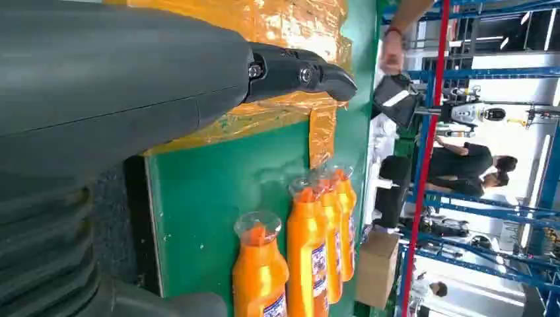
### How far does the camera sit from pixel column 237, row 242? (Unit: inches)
16.7 inches

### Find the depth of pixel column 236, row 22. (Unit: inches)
13.9 inches

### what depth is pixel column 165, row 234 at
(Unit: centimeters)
30.8 centimeters

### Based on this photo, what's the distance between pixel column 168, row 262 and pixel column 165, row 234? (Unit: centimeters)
3.5 centimeters

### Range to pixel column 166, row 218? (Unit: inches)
12.1 inches

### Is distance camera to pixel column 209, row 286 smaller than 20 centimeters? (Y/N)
N

